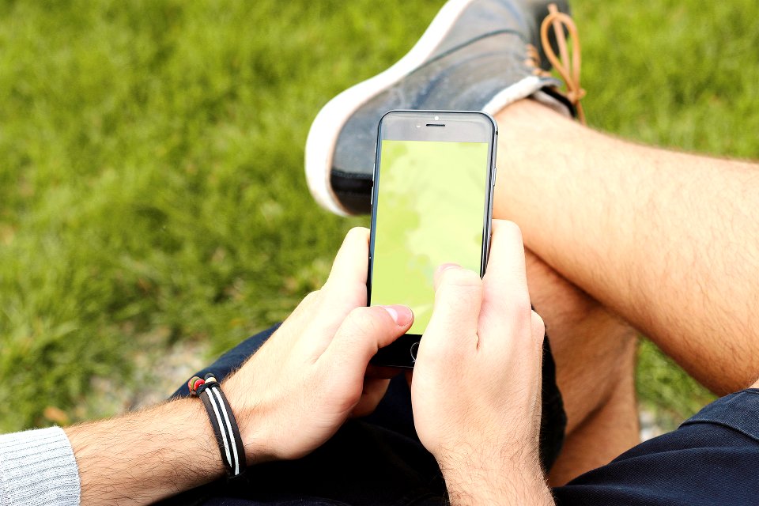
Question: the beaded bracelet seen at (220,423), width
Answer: 0.012 meters.

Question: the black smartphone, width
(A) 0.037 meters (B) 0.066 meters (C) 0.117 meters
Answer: B

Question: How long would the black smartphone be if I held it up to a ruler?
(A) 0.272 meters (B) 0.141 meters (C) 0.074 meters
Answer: B

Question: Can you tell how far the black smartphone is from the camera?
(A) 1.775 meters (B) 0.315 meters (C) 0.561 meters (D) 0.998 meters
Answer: C

